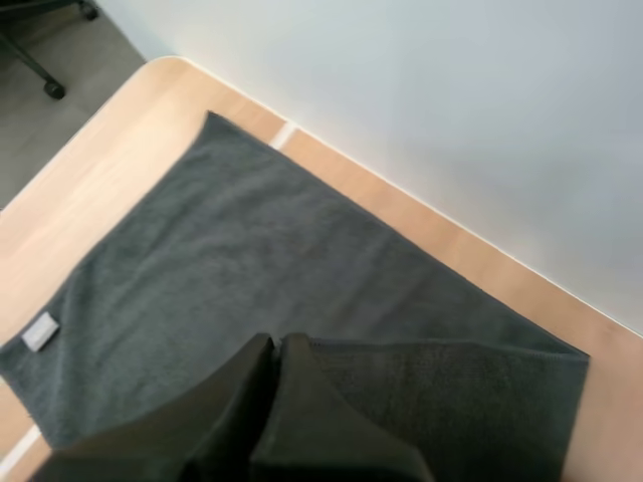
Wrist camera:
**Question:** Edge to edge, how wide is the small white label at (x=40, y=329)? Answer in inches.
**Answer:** Around 1.4in across.

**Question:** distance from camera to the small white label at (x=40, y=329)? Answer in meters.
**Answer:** It's roughly 0.379m from the lens.

